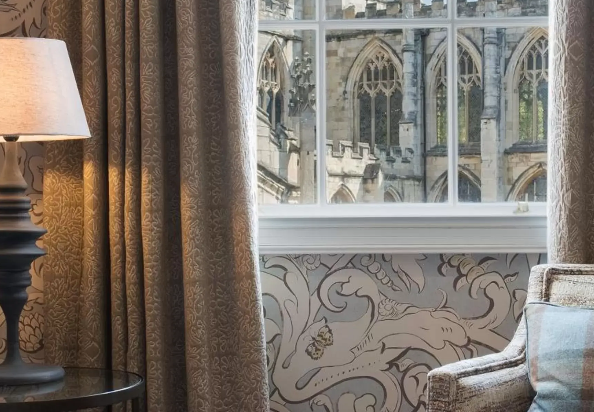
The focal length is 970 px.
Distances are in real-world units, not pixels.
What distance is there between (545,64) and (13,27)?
1.54 meters

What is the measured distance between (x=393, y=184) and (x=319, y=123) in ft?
0.93

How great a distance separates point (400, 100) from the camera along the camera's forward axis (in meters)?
2.88

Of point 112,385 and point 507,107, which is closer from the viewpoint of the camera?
point 112,385

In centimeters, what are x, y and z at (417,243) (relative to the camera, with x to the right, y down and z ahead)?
(34, 11, 271)

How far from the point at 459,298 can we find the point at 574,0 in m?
0.87

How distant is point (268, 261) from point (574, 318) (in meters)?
0.93

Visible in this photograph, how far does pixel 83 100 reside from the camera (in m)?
2.63

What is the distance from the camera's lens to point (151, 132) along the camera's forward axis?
2.57 metres

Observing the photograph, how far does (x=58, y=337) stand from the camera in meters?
2.66

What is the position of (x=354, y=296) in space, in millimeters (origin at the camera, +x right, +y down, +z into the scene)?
(164, 256, 2760)

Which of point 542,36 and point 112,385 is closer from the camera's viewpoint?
point 112,385

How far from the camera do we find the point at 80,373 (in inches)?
97.0

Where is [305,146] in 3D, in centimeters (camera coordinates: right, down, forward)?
(3, -18, 291)

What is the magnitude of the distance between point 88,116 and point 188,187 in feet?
1.11

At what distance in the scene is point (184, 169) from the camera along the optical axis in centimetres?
256

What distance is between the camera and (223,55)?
8.43 feet

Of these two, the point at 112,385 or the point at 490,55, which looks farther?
the point at 490,55

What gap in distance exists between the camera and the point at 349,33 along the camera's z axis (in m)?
2.89

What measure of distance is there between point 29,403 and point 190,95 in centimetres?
88

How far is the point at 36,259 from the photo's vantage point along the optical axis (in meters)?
2.65
